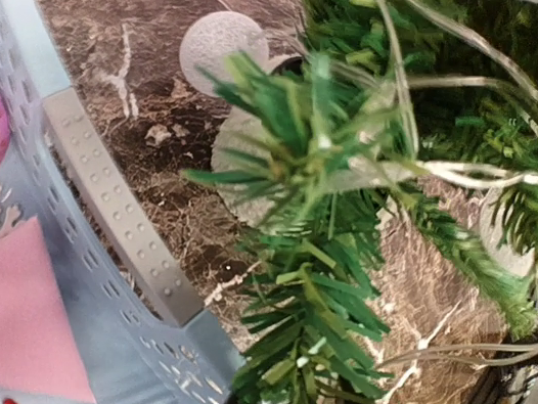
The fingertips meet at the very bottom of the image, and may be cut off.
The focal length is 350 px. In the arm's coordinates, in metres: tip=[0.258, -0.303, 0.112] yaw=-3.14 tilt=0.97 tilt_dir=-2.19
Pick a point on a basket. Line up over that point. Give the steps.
Basket: pixel (160, 373)
Going straight down, the gripper lands at: (175, 354)
Offset right in the picture ≈ -0.010 m
Offset up in the picture ≈ -0.010 m
Picture right, in the arm's axes = (cos(yaw), sin(yaw)) = (cos(-3.14), sin(-3.14)) = (-1.000, -0.002)
Picture up, in the arm's axes = (-sin(yaw), cos(yaw)) = (0.002, -1.000)
Move = offset right · picture right + offset up · picture up = -0.010 · (-1.000, -0.002) + (-0.010) · (0.002, -1.000) = (0.010, 0.010) m
Goal = tip + move = (0.258, -0.303) + (0.010, 0.010) = (0.268, -0.293) m
Length of the move = √(0.010² + 0.010²) = 0.014 m
Lined up to begin with (within 0.02 m)? 0.014 < 0.02, so yes
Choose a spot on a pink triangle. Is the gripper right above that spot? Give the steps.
Pink triangle: pixel (26, 351)
Going straight down, the gripper lands at: (175, 354)
Offset right in the picture ≈ -0.076 m
Offset up in the picture ≈ -0.002 m
Picture right, in the arm's axes = (cos(yaw), sin(yaw)) = (cos(-3.14), sin(-3.14)) = (-1.000, -0.002)
Picture up, in the arm's axes = (-sin(yaw), cos(yaw)) = (0.002, -1.000)
Move = offset right · picture right + offset up · picture up = -0.076 · (-1.000, -0.002) + (-0.002) · (0.002, -1.000) = (0.076, 0.002) m
Goal = tip + move = (0.258, -0.303) + (0.076, 0.002) = (0.334, -0.301) m
Length of the move = √(0.076² + 0.002²) = 0.076 m
Lined up (within 0.02 m)? 0.076 ≥ 0.02, so no
